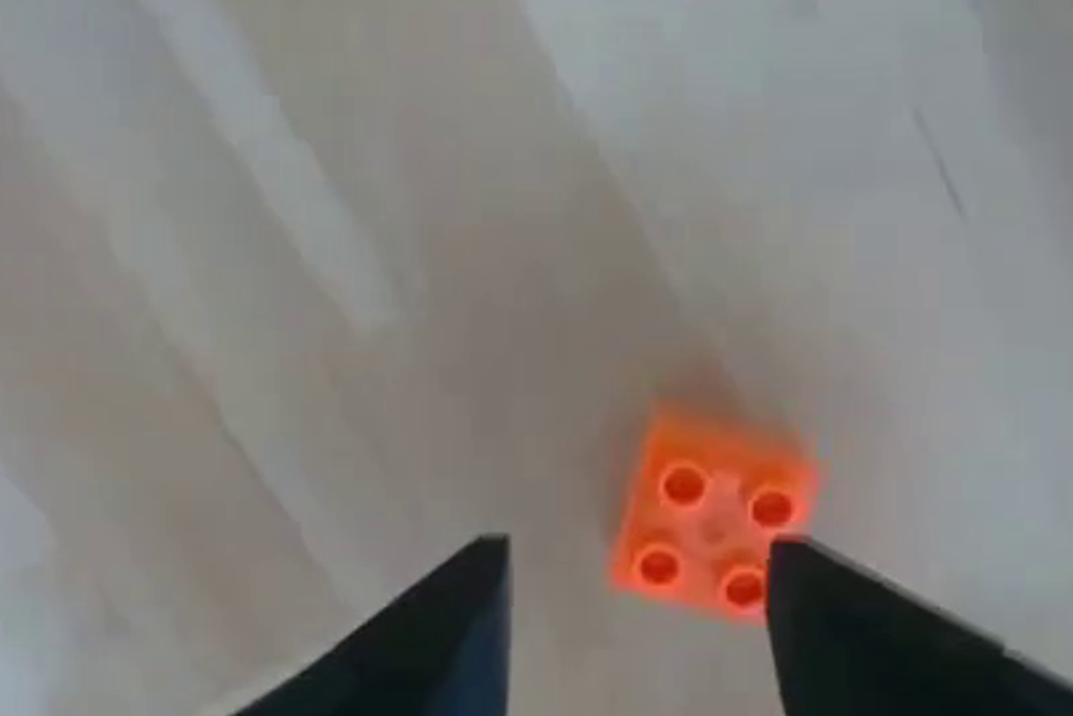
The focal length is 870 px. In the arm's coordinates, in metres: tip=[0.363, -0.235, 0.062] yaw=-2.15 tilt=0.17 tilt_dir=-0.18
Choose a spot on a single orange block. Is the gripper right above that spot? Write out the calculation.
Single orange block: pixel (712, 517)
Spot straight below the gripper: (628, 479)
Error right in the picture ~ 0.017 m
Error up in the picture ~ -0.007 m
Picture right, in the arm's axes = (cos(yaw), sin(yaw)) = (cos(-2.15), sin(-2.15)) = (-0.547, -0.837)
Picture up, in the arm's axes = (-sin(yaw), cos(yaw)) = (0.837, -0.547)
Move = error right * picture right + error up * picture up = 0.017 * (-0.547, -0.837) + (-0.007) * (0.837, -0.547) = (-0.015, -0.010) m
Goal = tip + move = (0.363, -0.235) + (-0.015, -0.010) = (0.348, -0.245) m
Distance to move = sqrt((-0.015)**2 + (-0.010)**2) = 0.018 m
Lined up (within 0.02 m)? 0.018 < 0.02, so yes
